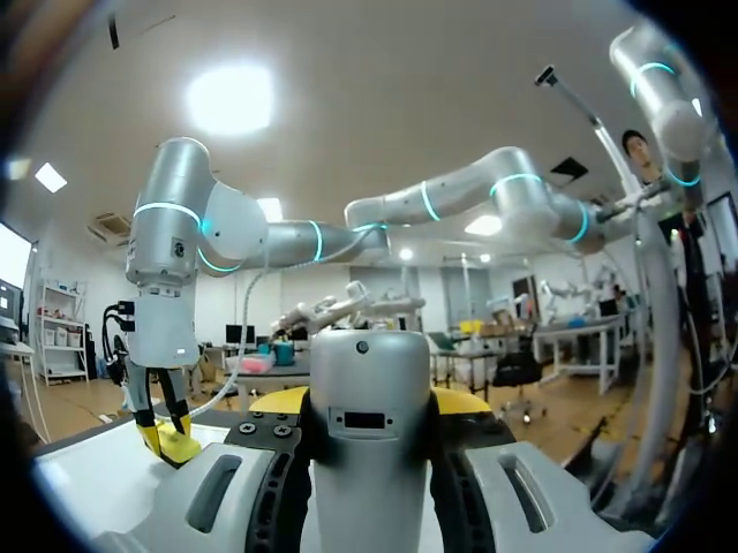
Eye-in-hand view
Input: Relative to the spot at (306, 229), how far back does the spot at (228, 160) sit? Tell me briefly.
Output: Depth difference is 1.42 m.
Input: Which one is more in the foreground, the spot at (318, 211) or the spot at (408, 305)? Tell me briefly.
Output: It's the spot at (408, 305).
Input: How far away from the viewer does the spot at (409, 317) sit? Tell me briefly.
Output: Its depth is about 2.13 m.
Input: Quick check: how far is the spot at (174, 266) from the spot at (306, 229)? Tell me briefly.
Output: ~0.32 m
